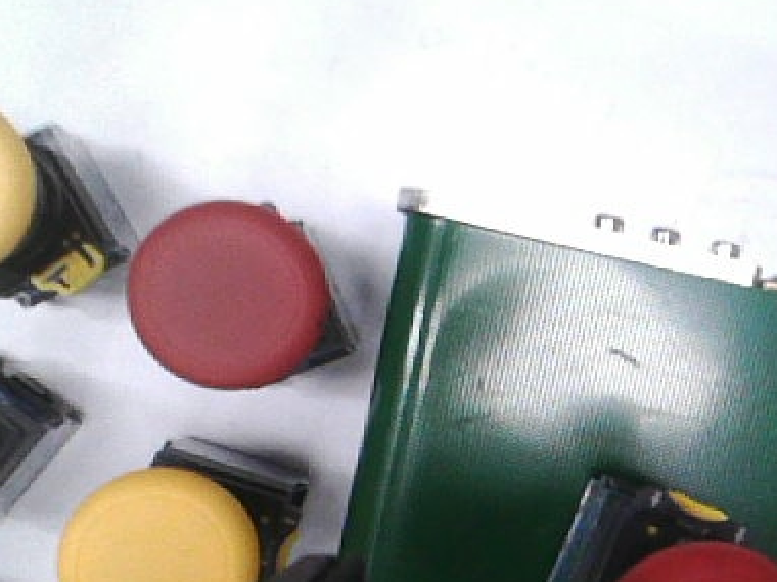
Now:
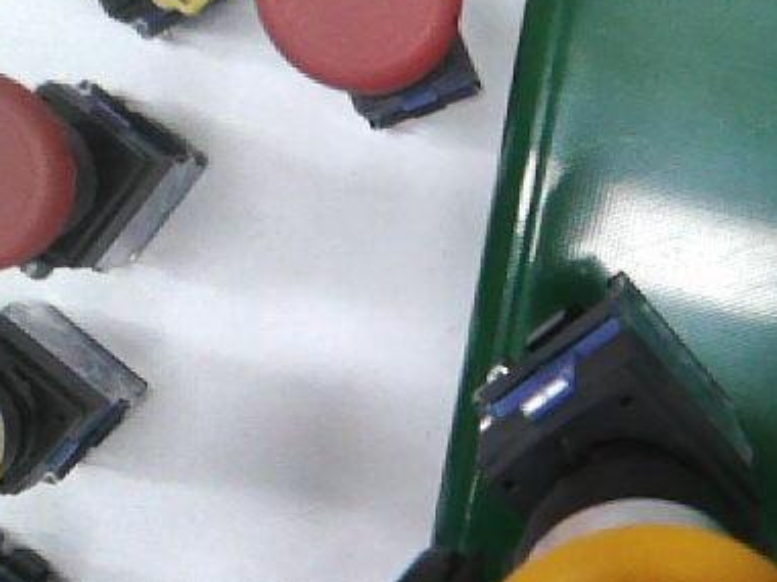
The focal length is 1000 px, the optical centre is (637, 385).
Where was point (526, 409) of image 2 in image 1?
out of view
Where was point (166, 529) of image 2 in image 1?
out of view
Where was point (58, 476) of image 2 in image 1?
out of view
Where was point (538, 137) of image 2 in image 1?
[397, 421]
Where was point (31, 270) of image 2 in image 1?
out of view
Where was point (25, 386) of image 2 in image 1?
out of view
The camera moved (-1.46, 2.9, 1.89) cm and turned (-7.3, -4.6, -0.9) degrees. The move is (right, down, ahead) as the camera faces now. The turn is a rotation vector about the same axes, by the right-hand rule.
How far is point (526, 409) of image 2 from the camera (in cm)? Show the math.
In image 1: out of view, so can't triangulate
Depth ≈ 15.1 cm
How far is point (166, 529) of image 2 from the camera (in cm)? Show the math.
In image 1: out of view, so can't triangulate
Depth ≈ 27.6 cm
